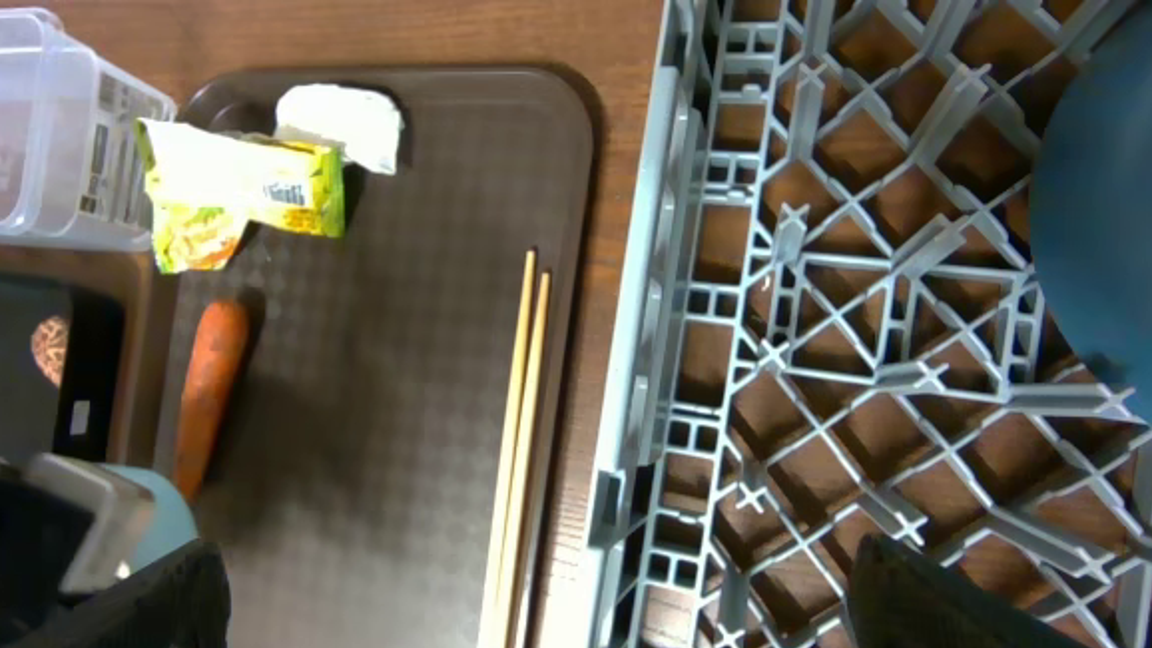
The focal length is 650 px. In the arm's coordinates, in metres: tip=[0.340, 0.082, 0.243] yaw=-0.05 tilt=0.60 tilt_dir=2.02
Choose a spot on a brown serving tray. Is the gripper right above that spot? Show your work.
Brown serving tray: at (345, 499)
Spot straight below the gripper: (697, 467)
Gap right in the picture: about -0.210 m
Gap up in the picture: about -0.027 m
Picture right, in the arm's axes = (cos(yaw), sin(yaw)) = (cos(-0.05), sin(-0.05)) = (0.999, -0.050)
Picture up, in the arm's axes = (-sin(yaw), cos(yaw)) = (0.050, 0.999)
Move = gap right * picture right + gap up * picture up = -0.210 * (0.999, -0.050) + (-0.027) * (0.050, 0.999) = (-0.211, -0.016) m
Goal = tip + move = (0.340, 0.082) + (-0.211, -0.016) = (0.129, 0.066) m
Length of the move = sqrt((-0.211)^2 + (-0.016)^2) = 0.212 m
Lined up (within 0.02 m)? 0.212 >= 0.02, so no
